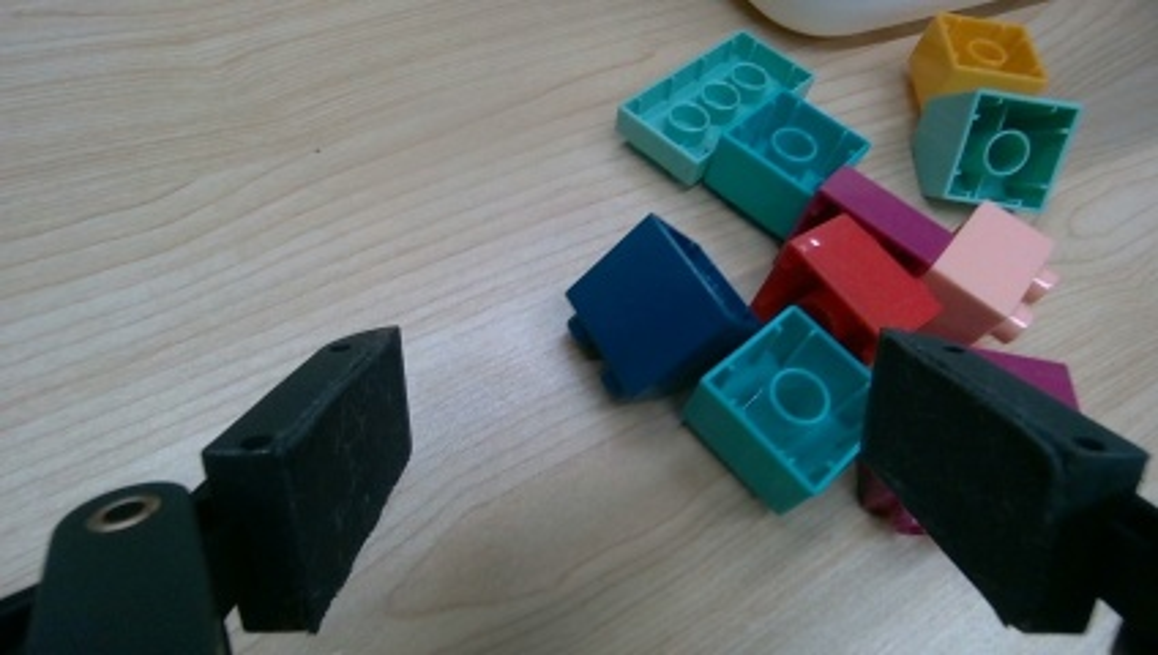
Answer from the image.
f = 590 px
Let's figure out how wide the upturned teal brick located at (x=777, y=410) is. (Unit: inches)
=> approx. 1.5 inches
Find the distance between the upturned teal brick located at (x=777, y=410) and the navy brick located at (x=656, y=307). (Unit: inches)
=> approx. 1.3 inches
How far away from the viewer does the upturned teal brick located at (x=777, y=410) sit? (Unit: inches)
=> approx. 4.9 inches
